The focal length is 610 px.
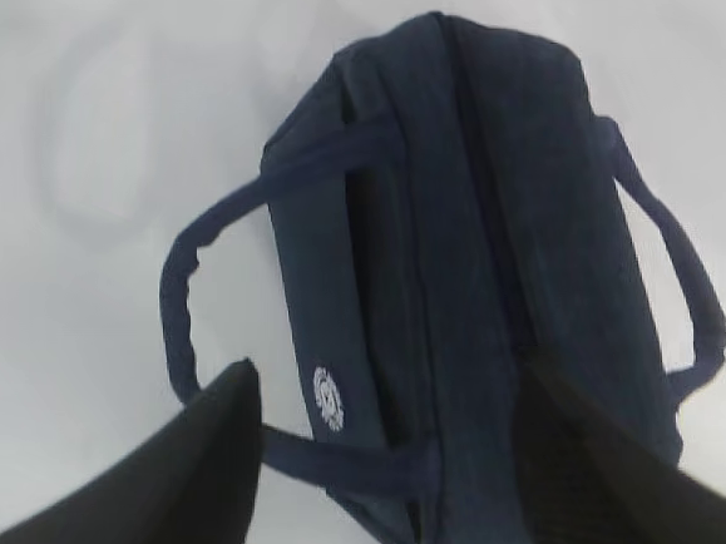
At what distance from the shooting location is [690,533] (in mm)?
67

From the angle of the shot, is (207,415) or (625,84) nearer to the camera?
(207,415)

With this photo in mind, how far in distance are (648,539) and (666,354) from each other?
433 millimetres

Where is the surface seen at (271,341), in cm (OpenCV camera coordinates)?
(-5.8, 4.4, 39.6)

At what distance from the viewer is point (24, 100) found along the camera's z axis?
0.37 metres

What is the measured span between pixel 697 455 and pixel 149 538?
482 millimetres

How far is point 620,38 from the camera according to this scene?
0.46m

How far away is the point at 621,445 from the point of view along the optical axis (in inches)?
3.43

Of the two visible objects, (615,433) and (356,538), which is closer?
(615,433)

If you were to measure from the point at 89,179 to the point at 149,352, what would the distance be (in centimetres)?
11.1

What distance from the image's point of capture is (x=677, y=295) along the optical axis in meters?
0.46

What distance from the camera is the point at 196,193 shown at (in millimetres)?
391

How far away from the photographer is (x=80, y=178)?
37.8cm

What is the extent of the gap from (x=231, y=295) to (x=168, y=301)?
0.04m

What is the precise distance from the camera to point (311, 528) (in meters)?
0.40

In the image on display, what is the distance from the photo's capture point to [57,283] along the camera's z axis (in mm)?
373

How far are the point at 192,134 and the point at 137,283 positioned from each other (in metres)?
0.10

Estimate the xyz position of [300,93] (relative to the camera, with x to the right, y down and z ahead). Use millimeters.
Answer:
(-42, -119, 406)

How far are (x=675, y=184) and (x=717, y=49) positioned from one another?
12.0 cm

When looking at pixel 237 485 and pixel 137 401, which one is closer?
pixel 237 485

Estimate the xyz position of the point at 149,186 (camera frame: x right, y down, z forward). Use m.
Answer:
(-0.132, -0.054, 0.386)
